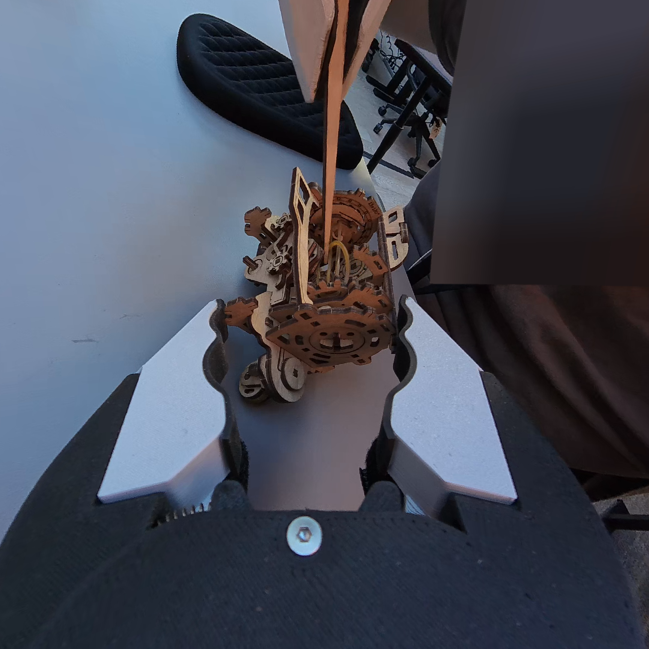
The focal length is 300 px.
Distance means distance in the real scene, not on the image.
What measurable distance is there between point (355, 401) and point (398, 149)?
281.2 centimetres

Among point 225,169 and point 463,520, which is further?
point 225,169

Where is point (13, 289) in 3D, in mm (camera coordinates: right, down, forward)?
(-126, -14, 117)

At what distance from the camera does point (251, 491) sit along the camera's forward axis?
0.437 ft

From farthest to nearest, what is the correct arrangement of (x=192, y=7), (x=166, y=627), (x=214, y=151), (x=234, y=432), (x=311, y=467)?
1. (x=192, y=7)
2. (x=214, y=151)
3. (x=311, y=467)
4. (x=234, y=432)
5. (x=166, y=627)

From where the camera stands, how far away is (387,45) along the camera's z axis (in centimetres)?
337.8

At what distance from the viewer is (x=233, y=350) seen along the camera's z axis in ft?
0.52

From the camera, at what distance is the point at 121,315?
135mm

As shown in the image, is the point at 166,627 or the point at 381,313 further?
the point at 381,313

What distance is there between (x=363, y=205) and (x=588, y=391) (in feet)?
0.68

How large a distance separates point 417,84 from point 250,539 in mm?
3158

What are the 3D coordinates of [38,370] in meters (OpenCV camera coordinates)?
(-0.109, 0.018, 0.111)

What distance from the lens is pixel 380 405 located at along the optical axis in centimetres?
19.8

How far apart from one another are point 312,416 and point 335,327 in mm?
69

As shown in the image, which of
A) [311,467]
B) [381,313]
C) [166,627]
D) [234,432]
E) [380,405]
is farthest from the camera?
[380,405]

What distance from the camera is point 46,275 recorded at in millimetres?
126

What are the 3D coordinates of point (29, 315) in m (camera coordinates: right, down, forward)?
(-0.118, -0.003, 0.116)

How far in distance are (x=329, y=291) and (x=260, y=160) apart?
0.18 metres

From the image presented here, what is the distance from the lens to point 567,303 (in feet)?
0.73

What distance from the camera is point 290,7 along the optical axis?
106mm

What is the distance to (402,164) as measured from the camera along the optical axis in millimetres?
2406

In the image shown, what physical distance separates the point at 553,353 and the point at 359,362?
176 mm

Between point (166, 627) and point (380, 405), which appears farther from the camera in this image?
point (380, 405)
